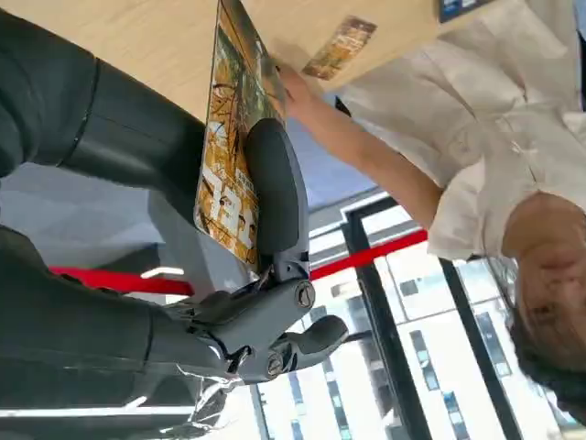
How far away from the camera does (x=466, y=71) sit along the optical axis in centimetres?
72.0

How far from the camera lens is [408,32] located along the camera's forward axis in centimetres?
54.7

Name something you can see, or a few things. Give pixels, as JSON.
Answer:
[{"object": "card", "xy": [233, 137]}]

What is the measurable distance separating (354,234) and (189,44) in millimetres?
3227

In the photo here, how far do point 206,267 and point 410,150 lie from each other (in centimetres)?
75.7

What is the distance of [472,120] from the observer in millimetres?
724

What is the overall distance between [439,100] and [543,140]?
189 mm

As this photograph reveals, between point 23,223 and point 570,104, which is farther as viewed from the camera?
point 23,223

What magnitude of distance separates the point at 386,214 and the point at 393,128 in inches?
111.00

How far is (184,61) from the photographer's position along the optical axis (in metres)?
0.489

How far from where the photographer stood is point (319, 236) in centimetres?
371.7

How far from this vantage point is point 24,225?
2.306 meters

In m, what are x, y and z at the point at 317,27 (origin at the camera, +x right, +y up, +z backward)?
(0.030, 0.239, -0.493)

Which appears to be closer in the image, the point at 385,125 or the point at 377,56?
the point at 377,56

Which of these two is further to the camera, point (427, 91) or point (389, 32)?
point (427, 91)

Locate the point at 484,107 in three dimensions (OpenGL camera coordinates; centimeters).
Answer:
(34.1, 20.0, -71.9)

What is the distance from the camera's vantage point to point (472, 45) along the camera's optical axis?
0.722 meters

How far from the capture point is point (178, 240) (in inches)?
52.97
